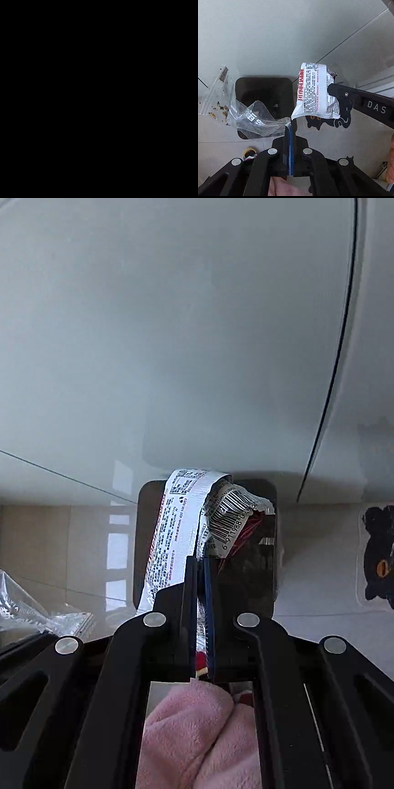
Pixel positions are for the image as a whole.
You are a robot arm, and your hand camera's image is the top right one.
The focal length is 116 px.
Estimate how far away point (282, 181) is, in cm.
52.7
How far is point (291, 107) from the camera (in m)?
0.404
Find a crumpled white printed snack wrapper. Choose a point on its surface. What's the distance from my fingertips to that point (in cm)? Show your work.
Where the fingertips would meet: pixel (289, 129), depth: about 13.1 cm
Crumpled white printed snack wrapper: pixel (313, 91), depth: about 17.6 cm
Ahead = object depth - fingertip depth = 17.6 - 13.1 = 4.5 cm
Right of the fingertips: about 3.7 cm
Down from the fingertips: about -4.7 cm
Distance = sqrt(ahead^2 + right^2 + down^2) = sqrt(4.5^2 + 3.7^2 + (-4.7)^2) = 7.5 cm
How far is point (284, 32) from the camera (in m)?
0.186
